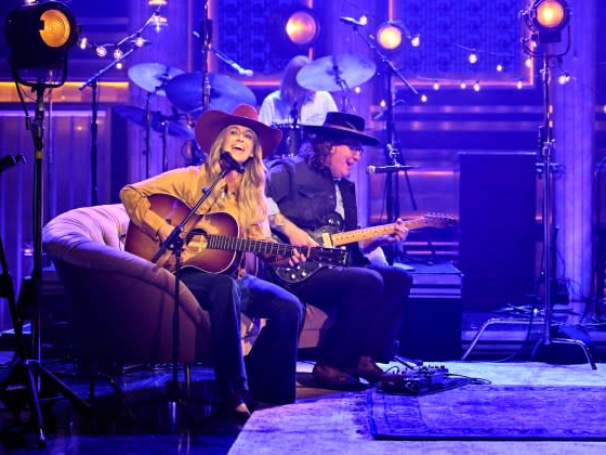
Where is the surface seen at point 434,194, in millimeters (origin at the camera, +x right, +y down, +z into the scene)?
(1245, -312, 8909)

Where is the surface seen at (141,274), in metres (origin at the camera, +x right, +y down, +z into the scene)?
(-0.81, 0.24, 4.71)

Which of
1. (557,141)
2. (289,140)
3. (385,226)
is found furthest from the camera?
(557,141)

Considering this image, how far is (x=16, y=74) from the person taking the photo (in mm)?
4754

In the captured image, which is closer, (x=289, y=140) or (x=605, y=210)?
(x=289, y=140)

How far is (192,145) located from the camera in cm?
777

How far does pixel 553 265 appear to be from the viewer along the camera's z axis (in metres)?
8.06

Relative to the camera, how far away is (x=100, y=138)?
8941mm

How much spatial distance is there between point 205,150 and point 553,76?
4.55 metres

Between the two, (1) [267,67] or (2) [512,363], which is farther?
(1) [267,67]

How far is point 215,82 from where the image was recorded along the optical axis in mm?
7213

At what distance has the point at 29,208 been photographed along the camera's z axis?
9095mm

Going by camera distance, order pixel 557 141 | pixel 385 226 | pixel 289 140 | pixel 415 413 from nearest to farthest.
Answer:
pixel 415 413 → pixel 385 226 → pixel 289 140 → pixel 557 141

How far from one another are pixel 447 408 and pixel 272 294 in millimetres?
1098

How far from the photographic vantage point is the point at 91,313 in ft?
15.8

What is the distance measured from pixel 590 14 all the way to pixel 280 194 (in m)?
4.52

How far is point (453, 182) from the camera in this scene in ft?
29.0

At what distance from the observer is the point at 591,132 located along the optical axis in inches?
346

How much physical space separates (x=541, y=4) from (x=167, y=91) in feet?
9.45

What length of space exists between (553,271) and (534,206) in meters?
0.59

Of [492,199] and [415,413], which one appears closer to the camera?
[415,413]

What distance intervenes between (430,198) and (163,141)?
8.75 feet

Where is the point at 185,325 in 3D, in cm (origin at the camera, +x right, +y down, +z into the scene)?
(-60, 50, 477)
